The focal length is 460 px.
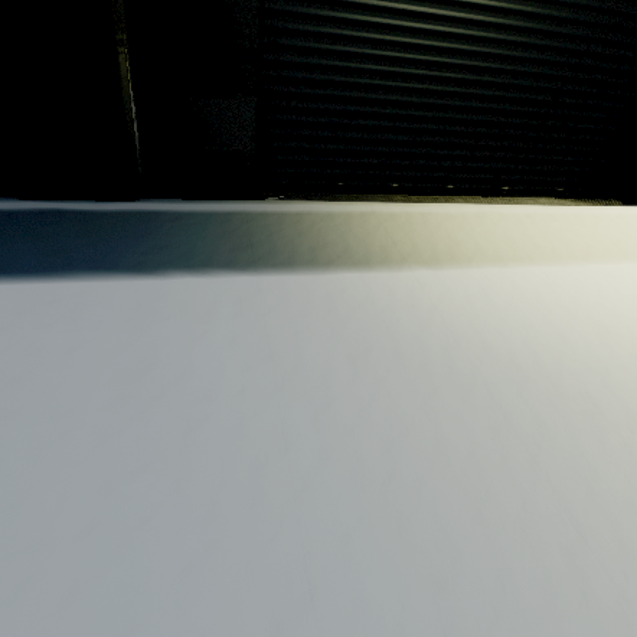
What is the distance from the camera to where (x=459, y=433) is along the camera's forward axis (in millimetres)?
2529

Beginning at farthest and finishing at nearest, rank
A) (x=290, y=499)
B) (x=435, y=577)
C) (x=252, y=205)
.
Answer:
1. (x=252, y=205)
2. (x=290, y=499)
3. (x=435, y=577)

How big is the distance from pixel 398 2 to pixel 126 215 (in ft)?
10.2

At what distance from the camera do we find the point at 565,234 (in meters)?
4.60

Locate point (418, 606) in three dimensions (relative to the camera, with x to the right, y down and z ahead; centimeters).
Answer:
(39, 109, 189)

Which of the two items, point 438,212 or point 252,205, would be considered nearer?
point 252,205

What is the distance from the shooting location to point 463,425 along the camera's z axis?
257cm

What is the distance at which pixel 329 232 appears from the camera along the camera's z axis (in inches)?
161

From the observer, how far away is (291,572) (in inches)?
76.9

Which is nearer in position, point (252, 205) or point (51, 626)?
point (51, 626)

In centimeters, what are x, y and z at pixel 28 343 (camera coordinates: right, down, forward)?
(-162, 12, 273)

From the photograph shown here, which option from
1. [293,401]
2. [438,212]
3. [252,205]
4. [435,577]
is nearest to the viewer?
[435,577]

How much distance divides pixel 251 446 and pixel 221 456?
15 cm

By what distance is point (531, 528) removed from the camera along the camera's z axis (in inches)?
85.4

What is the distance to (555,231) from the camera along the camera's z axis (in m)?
4.63

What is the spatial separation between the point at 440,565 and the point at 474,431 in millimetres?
755

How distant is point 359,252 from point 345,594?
2.57 meters

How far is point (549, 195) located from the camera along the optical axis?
568cm

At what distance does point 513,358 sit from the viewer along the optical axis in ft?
10.0

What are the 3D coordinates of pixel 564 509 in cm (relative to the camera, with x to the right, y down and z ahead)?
(118, 90, 225)

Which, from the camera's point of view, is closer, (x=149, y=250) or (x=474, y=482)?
(x=474, y=482)

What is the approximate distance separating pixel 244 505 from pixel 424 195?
13.9ft

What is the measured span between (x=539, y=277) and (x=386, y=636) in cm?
306
